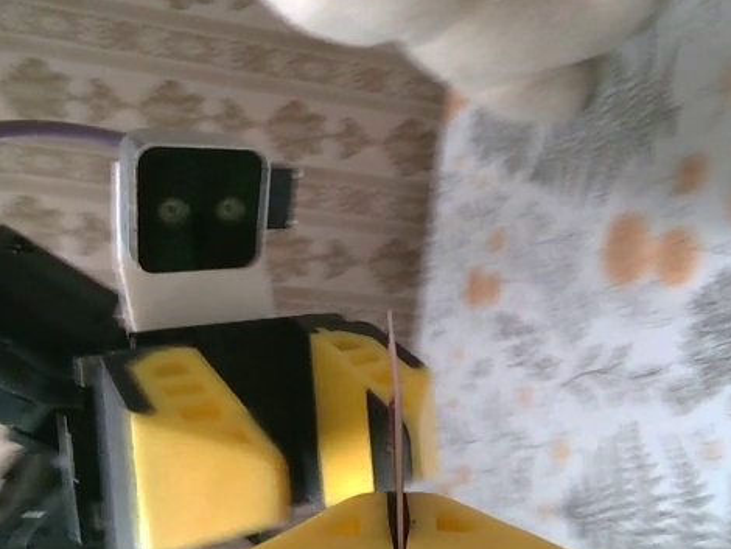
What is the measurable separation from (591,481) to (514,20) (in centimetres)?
25.5

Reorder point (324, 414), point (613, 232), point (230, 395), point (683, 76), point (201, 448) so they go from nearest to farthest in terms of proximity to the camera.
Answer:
point (201, 448), point (230, 395), point (324, 414), point (683, 76), point (613, 232)

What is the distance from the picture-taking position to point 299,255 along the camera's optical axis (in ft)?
2.35

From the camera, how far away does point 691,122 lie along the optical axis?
11.11 inches

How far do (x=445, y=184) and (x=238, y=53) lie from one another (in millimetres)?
269

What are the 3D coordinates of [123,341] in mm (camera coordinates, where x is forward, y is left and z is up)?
(259, 102, -28)

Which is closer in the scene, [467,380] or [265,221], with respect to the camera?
[265,221]

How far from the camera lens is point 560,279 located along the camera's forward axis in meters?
0.39

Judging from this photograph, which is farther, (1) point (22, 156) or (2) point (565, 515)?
(1) point (22, 156)

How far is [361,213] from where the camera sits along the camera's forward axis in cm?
72.3

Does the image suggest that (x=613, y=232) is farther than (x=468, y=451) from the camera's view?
No

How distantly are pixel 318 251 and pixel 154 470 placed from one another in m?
0.59

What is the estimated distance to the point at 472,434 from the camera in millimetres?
512

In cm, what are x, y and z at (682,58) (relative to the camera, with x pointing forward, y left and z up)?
(29.3, -15.5, 10.6)

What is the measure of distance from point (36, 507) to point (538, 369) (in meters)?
0.30

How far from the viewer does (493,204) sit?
1.676 ft

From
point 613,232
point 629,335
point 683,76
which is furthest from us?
point 613,232

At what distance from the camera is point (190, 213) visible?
19.7cm

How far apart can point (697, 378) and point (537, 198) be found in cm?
19.8

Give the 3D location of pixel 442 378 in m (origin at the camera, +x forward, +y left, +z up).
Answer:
(0.598, -0.077, -0.103)

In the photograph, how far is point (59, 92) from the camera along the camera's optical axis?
648 mm

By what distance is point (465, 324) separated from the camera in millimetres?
548

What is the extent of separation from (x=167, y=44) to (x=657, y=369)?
1.936 feet
